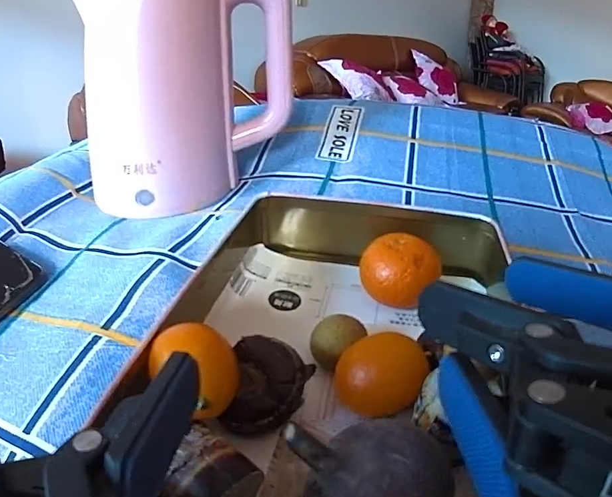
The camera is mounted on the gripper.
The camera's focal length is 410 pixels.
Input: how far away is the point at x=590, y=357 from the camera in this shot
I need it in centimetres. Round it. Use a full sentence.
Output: The estimated depth of the point at x=590, y=357 from the camera is 7 cm.
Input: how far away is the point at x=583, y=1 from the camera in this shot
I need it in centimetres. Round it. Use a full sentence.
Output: The estimated depth of the point at x=583, y=1 from the camera is 283 cm.
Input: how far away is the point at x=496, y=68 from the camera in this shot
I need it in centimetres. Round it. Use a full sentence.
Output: The estimated depth of the point at x=496, y=68 from the camera is 337 cm.
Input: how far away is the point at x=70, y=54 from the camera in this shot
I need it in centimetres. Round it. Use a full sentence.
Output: The estimated depth of the point at x=70, y=54 from the camera is 169 cm.
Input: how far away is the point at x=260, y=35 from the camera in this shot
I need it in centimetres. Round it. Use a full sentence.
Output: The estimated depth of the point at x=260, y=35 from the camera is 238 cm.
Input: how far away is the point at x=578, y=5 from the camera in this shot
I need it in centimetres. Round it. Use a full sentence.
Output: The estimated depth of the point at x=578, y=5 from the camera is 289 cm.
